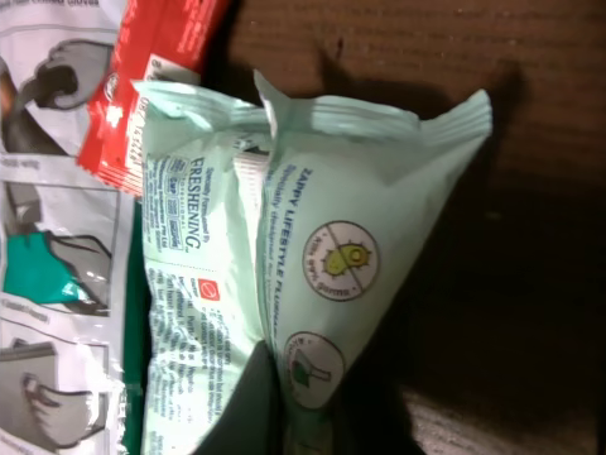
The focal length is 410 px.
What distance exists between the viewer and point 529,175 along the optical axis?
0.086 metres

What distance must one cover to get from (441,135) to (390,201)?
21mm

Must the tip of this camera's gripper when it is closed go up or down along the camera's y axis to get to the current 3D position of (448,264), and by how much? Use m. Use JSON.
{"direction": "up", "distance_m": 0.026}

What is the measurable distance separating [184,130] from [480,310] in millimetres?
82

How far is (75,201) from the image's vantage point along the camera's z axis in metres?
0.120

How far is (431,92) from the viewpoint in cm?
9.3

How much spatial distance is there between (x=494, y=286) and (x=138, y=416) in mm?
110

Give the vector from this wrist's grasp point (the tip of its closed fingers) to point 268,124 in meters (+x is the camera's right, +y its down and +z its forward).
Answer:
(-0.007, -0.059, 0.003)

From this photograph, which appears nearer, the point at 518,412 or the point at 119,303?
the point at 518,412

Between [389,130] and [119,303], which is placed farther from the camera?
[119,303]

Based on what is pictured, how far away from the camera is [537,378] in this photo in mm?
88

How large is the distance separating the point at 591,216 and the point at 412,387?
5.4cm

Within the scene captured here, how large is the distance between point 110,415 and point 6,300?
0.182 ft

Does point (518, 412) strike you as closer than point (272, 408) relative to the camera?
No

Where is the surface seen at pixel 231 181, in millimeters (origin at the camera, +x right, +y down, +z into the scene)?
(-16, -10, 89)

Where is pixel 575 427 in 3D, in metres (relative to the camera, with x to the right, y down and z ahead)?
(0.057, 0.042, 0.086)

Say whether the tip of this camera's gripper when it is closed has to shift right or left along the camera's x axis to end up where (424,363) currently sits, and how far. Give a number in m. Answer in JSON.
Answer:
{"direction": "right", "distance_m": 0.030}

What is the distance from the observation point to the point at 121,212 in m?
0.121

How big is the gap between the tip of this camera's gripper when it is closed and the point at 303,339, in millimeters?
22

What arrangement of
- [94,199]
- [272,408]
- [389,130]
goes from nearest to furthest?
1. [272,408]
2. [389,130]
3. [94,199]

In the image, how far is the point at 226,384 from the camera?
101mm

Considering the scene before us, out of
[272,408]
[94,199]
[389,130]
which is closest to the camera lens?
[272,408]

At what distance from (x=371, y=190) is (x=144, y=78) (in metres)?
0.068

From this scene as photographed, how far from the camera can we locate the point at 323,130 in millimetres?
92

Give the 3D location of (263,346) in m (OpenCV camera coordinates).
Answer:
(-0.009, 0.026, 0.088)

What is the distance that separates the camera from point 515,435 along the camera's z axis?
0.090 metres

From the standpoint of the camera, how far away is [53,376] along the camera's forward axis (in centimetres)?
12.9
